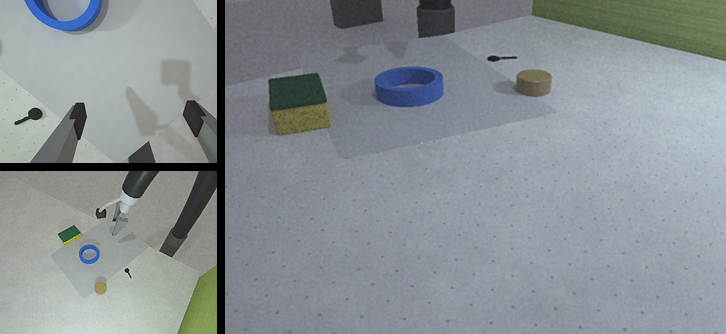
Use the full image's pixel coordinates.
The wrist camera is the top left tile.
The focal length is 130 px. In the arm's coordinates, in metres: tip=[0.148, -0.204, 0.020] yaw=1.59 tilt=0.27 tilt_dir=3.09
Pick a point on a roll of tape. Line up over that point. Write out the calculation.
Roll of tape: pixel (42, 14)
Spot straight below the gripper: (126, 73)
Gap right in the picture ≈ -0.109 m
Gap up in the picture ≈ 0.087 m
Picture right, in the arm's axes = (cos(yaw), sin(yaw)) = (cos(1.59), sin(1.59)) = (-0.019, 1.000)
Picture up, in the arm's axes = (-sin(yaw), cos(yaw)) = (-1.000, -0.019)
Move = gap right × picture right + gap up × picture up = -0.109 × (-0.019, 1.000) + 0.087 × (-1.000, -0.019) = (-0.085, -0.111) m
New position = tip + move = (0.148, -0.204) + (-0.085, -0.111) = (0.063, -0.315) m
Length of the move = √((-0.085)² + (-0.111)²) = 0.140 m
Lined up before moving (within 0.02 m)? 0.140 ≥ 0.02, so no
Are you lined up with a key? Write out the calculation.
Key: pixel (31, 115)
Spot straight below the gripper: (126, 73)
Gap right in the picture ≈ -0.164 m
Gap up in the picture ≈ -0.070 m
Picture right, in the arm's axes = (cos(yaw), sin(yaw)) = (cos(1.59), sin(1.59)) = (-0.019, 1.000)
Picture up, in the arm's axes = (-sin(yaw), cos(yaw)) = (-1.000, -0.019)
Move = gap right × picture right + gap up × picture up = -0.164 × (-0.019, 1.000) + (-0.070) × (-1.000, -0.019) = (0.073, -0.163) m
New position = tip + move = (0.148, -0.204) + (0.073, -0.163) = (0.221, -0.367) m
Length of the move = √(0.073² + (-0.163)²) = 0.179 m
Lined up (within 0.02 m)? 0.179 ≥ 0.02, so no
